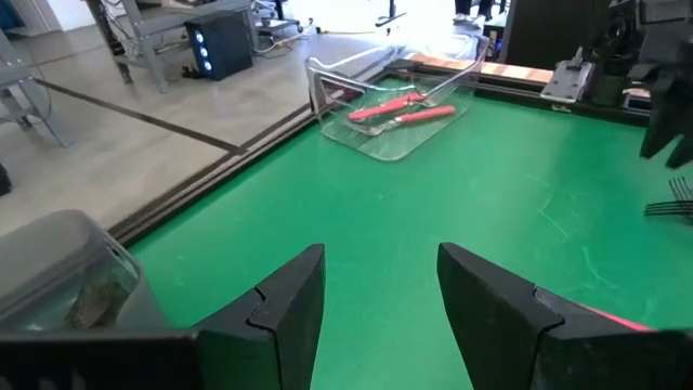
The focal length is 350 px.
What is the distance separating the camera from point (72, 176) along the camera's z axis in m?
2.092

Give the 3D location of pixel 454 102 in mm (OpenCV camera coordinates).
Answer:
(173, -159, 580)

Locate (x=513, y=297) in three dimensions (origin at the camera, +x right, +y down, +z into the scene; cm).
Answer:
(3.3, 2.0, 7.0)

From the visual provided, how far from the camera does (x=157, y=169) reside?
6.792ft

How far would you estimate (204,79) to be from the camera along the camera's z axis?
3182 millimetres

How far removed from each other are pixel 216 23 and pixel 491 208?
3.199m

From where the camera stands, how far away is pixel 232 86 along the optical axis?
3.015m

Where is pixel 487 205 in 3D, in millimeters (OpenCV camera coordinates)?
(153, 8, 388)

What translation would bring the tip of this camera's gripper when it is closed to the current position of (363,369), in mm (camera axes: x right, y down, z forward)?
(0, 106, 146)

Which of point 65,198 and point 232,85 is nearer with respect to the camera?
point 65,198

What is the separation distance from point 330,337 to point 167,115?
2845 millimetres

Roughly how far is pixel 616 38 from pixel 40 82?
15.217ft

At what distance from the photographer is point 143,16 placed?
110.13 inches

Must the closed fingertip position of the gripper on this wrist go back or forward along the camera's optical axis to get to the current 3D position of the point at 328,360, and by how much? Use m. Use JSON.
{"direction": "forward", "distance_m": 0.153}

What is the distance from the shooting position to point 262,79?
10.117ft

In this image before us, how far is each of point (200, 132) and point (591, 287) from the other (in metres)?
2.469

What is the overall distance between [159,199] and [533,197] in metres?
1.864

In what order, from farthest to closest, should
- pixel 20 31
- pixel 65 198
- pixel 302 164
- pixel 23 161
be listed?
pixel 20 31
pixel 23 161
pixel 65 198
pixel 302 164

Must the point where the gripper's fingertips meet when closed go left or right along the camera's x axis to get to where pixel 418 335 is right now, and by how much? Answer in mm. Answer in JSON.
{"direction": "right", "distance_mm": 44}

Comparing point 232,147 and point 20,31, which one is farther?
point 20,31

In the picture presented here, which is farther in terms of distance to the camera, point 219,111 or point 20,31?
point 20,31

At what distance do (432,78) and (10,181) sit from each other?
263.1cm

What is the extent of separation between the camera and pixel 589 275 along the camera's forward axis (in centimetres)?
30.7

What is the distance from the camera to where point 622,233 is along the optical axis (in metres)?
0.342

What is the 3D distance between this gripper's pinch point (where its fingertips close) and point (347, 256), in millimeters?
237

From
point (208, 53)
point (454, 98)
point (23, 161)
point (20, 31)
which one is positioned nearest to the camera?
point (454, 98)

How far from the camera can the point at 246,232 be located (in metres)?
0.377
